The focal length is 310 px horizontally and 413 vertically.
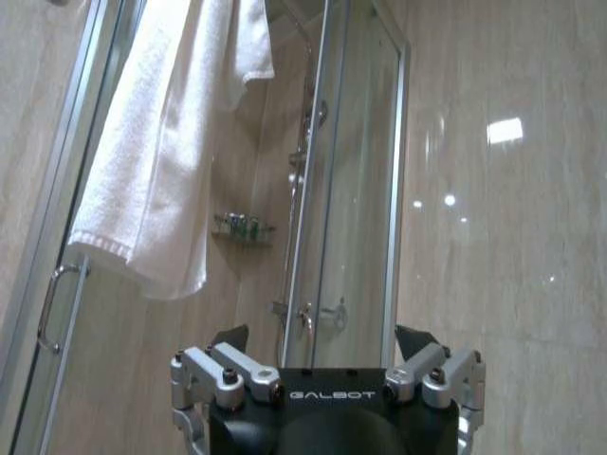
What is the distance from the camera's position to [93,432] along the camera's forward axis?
1.129 m

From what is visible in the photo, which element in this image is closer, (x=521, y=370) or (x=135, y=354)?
(x=521, y=370)

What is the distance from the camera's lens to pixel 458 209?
0.978 meters

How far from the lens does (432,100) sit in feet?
3.651

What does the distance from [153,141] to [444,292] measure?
851 mm

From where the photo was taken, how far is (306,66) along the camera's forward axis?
1.538 metres

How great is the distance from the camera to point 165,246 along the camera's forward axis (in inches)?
22.53

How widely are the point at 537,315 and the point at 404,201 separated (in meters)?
0.456

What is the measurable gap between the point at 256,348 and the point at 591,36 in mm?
1428

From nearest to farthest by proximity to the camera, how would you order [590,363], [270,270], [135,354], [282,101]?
[590,363] < [135,354] < [270,270] < [282,101]

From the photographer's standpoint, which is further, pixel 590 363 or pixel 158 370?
pixel 158 370

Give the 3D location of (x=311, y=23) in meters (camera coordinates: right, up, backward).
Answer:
(0.017, 0.754, -1.471)

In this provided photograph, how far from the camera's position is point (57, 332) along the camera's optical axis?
71.3 centimetres

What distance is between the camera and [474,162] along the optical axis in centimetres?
97.9

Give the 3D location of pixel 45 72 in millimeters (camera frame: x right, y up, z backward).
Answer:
(-916, 421, -1070)

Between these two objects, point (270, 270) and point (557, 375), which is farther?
point (270, 270)

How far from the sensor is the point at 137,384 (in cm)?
124.7

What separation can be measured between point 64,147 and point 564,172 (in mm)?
1569

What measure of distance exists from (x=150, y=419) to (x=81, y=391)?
0.283 metres

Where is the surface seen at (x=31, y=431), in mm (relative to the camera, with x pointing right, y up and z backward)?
(-616, -332, -685)

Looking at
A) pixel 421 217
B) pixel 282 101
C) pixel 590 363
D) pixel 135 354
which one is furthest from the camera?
pixel 282 101

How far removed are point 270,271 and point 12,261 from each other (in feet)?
3.023

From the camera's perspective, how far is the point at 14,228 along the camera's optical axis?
992 millimetres
